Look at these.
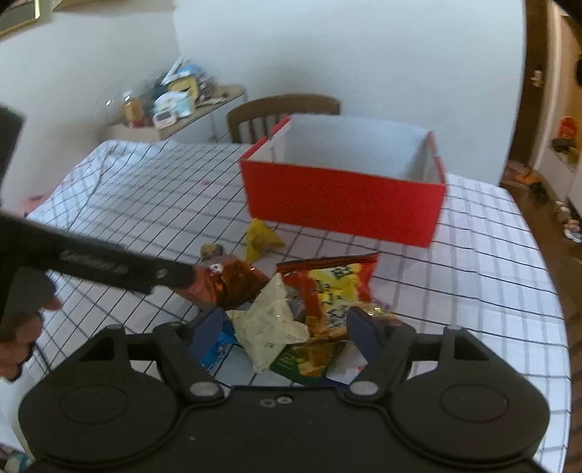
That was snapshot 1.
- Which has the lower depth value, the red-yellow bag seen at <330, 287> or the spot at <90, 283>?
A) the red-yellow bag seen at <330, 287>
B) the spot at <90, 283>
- A) the red-yellow bag seen at <330, 287>
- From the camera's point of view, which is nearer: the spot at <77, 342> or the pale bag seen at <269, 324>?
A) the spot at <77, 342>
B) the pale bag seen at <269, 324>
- B) the pale bag seen at <269, 324>
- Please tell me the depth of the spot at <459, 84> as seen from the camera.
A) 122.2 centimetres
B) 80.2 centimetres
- B) 80.2 centimetres
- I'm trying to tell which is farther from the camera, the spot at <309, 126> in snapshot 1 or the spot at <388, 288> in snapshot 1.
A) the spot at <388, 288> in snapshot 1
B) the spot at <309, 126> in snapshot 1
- B) the spot at <309, 126> in snapshot 1
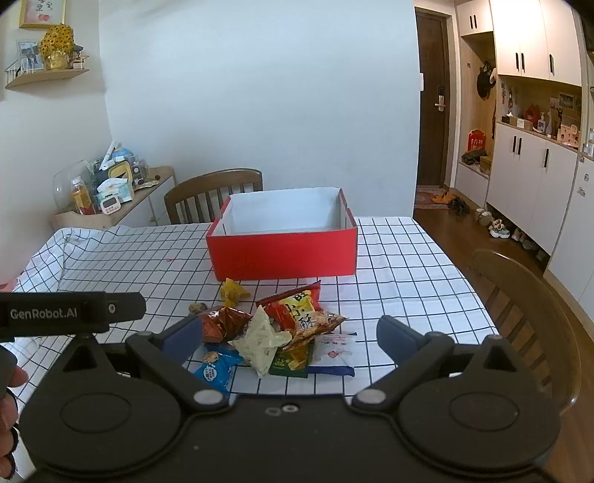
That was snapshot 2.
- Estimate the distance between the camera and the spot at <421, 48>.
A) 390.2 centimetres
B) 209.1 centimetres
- B) 209.1 centimetres
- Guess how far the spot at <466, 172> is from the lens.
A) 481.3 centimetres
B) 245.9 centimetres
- B) 245.9 centimetres
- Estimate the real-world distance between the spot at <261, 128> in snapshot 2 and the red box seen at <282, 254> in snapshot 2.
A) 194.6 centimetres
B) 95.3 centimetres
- B) 95.3 centimetres
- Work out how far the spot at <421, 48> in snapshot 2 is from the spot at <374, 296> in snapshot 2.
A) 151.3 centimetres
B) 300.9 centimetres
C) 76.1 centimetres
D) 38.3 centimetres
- B) 300.9 centimetres
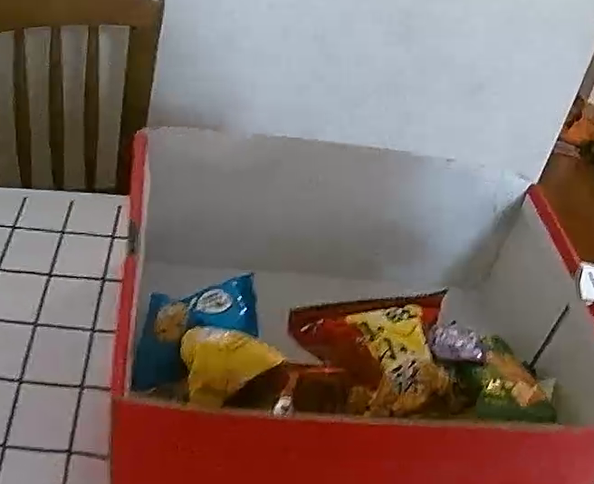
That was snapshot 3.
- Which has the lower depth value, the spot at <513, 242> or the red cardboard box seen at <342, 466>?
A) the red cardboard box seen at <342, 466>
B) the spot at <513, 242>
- A) the red cardboard box seen at <342, 466>
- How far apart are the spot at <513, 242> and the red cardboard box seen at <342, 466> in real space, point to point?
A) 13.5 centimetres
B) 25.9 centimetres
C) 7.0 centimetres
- B) 25.9 centimetres
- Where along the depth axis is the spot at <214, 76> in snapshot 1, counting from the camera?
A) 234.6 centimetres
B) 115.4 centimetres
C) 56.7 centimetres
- B) 115.4 centimetres
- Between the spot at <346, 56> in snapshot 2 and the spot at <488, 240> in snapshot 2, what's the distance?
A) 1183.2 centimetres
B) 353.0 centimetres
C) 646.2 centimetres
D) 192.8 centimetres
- D) 192.8 centimetres
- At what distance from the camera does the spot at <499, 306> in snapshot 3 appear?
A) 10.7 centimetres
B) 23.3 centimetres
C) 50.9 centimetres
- C) 50.9 centimetres
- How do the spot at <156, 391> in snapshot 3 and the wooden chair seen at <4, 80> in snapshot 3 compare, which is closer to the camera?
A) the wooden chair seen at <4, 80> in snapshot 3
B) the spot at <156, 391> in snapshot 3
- B) the spot at <156, 391> in snapshot 3
